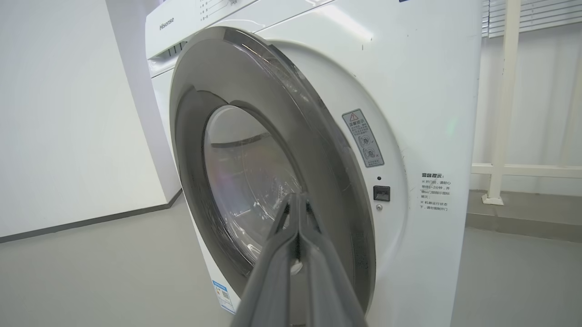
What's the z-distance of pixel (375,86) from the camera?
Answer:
10.4 inches
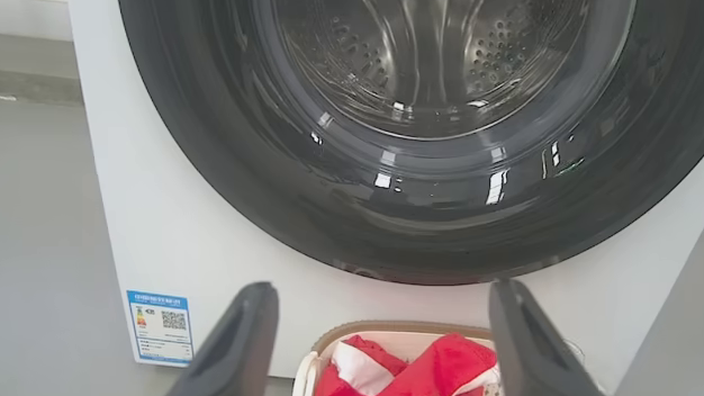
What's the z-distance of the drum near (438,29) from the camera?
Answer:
19.0 inches
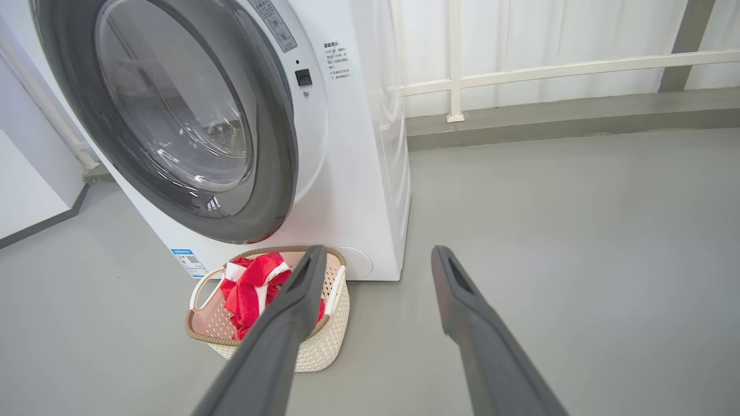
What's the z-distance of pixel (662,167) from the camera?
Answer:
32.8 inches
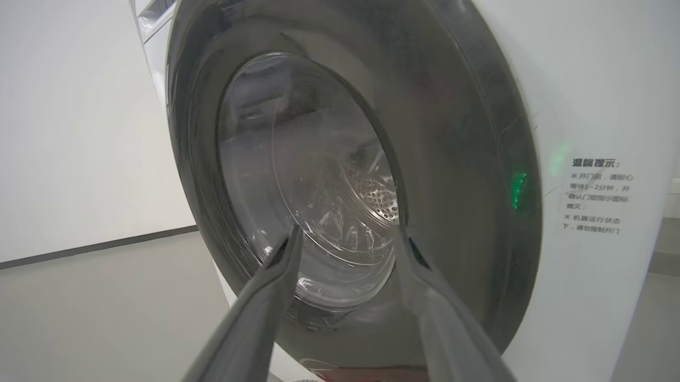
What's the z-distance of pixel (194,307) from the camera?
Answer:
34.6 inches
